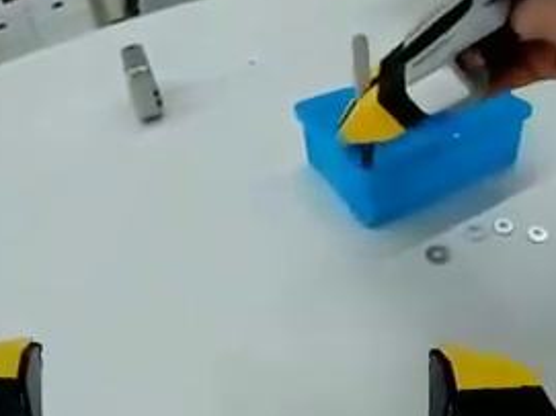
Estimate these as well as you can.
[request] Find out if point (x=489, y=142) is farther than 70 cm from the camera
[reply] nope
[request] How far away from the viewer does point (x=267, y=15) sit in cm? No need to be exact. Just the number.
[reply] 78
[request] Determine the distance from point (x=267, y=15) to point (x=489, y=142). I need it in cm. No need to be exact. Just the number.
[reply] 60
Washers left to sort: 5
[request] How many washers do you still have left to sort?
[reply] 5 washers
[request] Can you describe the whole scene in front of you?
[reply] A blue plastic container sits on a white surface, and a hand-held device with a yellow and black tip is reaching over it. Four small washers lie on the surface near the container, and a small grey object stands off to the left. Yellow and black gripper tips show at the two bottom corners.
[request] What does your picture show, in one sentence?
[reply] It shows a hand holding a yellow, black and white gripper-like device over a blue container on a white surface, with some small washers nearby.
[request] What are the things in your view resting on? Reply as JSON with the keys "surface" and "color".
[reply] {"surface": "smooth tabletop", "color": "white"}
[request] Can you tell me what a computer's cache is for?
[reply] A cache keeps recently or often used data close at hand so that the computer can get to it faster.
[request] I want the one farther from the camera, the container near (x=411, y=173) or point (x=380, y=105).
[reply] container near (x=411, y=173)
